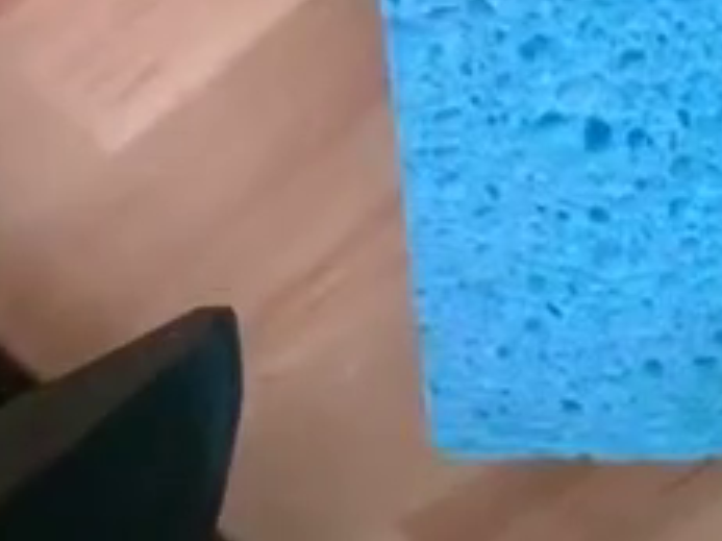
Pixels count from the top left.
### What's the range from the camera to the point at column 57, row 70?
16.4 centimetres.

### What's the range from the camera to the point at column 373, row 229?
16.9 centimetres.

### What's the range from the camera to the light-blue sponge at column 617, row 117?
13.6 centimetres.

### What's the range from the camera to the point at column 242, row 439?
19.9 centimetres.

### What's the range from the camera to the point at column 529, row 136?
14.0 centimetres.

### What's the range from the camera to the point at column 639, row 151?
13.8 centimetres.

